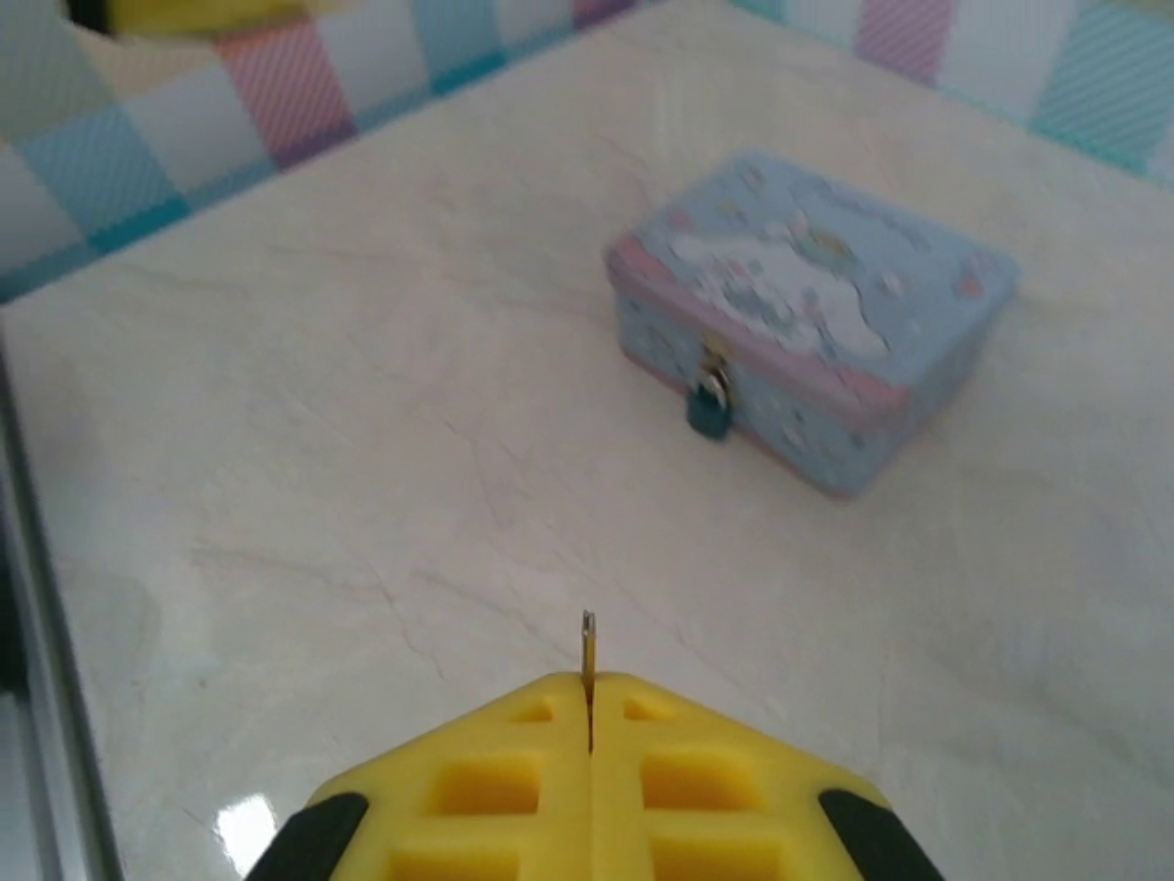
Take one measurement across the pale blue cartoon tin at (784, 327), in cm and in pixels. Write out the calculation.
Actual size ≈ 14.5 cm
Opposite edges: (738, 428), (849, 188)
Size in the image = √((849 - 738)² + (428 - 188)²) = 264 px
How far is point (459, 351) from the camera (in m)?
0.467
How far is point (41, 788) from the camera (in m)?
0.333
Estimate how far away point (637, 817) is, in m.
0.061
